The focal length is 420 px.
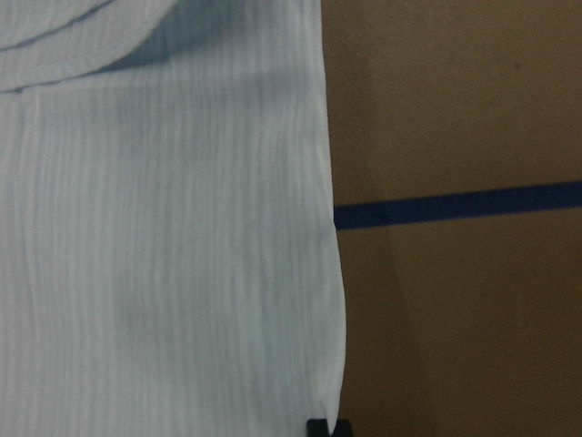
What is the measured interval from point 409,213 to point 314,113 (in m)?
0.055

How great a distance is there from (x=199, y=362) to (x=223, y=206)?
0.064 m

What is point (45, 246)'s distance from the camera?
7.12 inches

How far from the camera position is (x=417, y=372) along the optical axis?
0.535 feet

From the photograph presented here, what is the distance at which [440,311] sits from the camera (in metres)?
0.163

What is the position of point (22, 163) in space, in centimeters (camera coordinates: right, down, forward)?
(-12.0, -2.4, 18.6)

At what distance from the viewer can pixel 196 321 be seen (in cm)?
17.0

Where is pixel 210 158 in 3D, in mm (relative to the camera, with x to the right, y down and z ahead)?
(-33, -24, 171)

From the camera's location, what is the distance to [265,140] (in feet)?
0.557

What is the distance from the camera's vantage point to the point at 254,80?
170mm

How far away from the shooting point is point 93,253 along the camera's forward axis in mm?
177

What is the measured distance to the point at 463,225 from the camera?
0.163 metres

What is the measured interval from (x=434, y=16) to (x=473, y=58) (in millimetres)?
23

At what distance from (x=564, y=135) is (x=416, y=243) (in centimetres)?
6.9

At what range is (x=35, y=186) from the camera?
184 millimetres

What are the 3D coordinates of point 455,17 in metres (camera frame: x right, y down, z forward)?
(0.065, -0.079, 0.167)

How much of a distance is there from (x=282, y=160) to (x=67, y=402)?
0.449 ft

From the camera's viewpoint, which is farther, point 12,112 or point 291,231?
point 12,112

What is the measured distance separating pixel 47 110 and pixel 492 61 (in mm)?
189

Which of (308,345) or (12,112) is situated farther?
(12,112)
